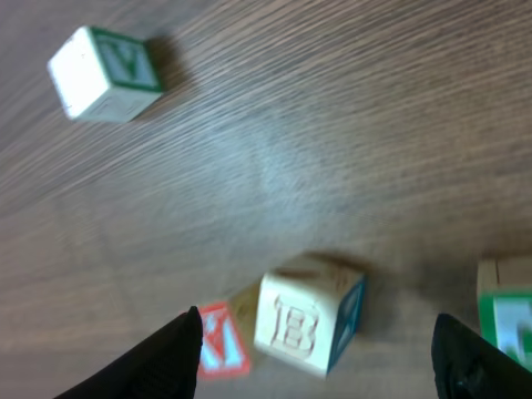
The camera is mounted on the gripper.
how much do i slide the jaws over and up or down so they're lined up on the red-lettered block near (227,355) The offset is 3 cm left and 4 cm down.
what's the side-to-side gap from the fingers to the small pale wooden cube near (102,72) 9 cm left, roughly.
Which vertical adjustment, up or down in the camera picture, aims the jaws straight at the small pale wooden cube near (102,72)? Shift up, then it points at the small pale wooden cube near (102,72).
